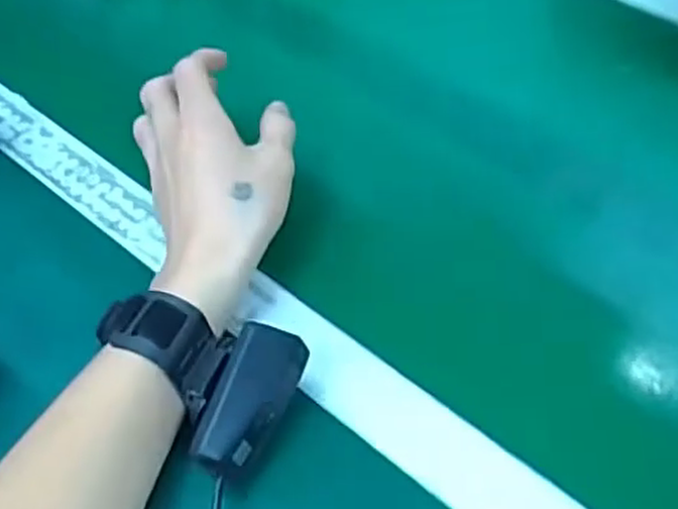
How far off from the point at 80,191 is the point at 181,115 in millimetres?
99

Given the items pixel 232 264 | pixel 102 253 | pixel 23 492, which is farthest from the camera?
pixel 102 253

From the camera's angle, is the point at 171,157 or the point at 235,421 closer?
the point at 235,421

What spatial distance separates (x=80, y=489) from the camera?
0.296 metres

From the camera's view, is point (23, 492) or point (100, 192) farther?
point (100, 192)

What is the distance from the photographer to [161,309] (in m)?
0.348

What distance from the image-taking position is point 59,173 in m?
0.479

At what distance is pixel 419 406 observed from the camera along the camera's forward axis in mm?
397

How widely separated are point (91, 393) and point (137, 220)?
0.163 metres

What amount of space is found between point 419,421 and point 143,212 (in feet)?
0.680

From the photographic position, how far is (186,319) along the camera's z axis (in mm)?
351

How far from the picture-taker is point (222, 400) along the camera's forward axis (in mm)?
341

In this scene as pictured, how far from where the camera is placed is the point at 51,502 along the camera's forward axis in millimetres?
287

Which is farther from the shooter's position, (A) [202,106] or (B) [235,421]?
(A) [202,106]

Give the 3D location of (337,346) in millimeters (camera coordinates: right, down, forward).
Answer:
(-1, 49, 414)

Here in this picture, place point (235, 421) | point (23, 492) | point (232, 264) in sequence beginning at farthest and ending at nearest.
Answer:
point (232, 264)
point (235, 421)
point (23, 492)

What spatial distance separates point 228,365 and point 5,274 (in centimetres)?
16.5

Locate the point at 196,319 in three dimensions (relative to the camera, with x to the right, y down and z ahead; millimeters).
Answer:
(-67, 31, 357)

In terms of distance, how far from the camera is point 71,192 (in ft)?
1.537

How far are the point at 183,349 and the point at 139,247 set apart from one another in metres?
0.118

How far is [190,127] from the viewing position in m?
0.413

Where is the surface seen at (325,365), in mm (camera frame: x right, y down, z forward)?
(-8, 58, 402)

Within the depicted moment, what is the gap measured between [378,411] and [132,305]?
0.442 feet
